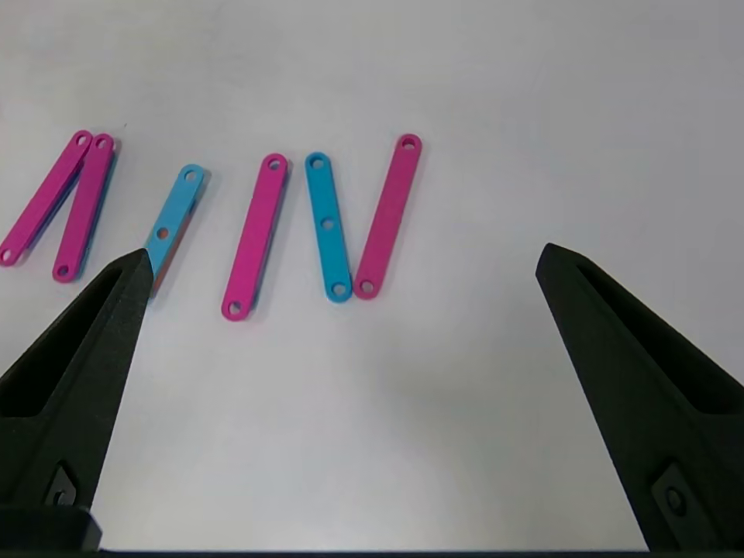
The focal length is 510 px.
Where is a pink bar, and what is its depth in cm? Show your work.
Location: (262, 211)
Endpoints: (233, 320), (279, 154)
Size in the image = sqrt((279 - 233)^2 + (320 - 154)^2) = 172 px
Actual size ≈ 12.8 cm
Distance from the camera = focal length * actual size / size in the image = 510 * 12.8 / 172 = 38.0 cm
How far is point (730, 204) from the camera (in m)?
0.313
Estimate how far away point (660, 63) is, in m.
0.353
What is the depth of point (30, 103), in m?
0.457
